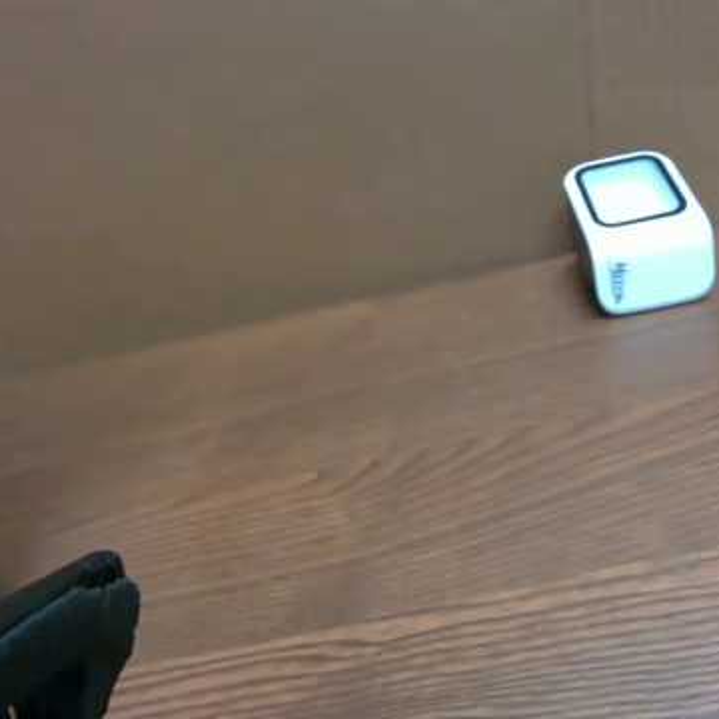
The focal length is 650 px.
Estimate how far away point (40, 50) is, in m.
0.536
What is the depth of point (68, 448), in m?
0.496
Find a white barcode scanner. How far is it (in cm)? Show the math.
Position in the image: (648, 250)
Edge pixels: (582, 245), (706, 215)
Apparent size = √((706 − 582)² + (245 − 215)²) = 128 px
Physical size ≈ 9.4 cm
Depth = focal length × physical size ÷ apparent size = 650 × 9.4 ÷ 128 = 47.7 cm
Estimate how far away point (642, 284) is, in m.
0.481
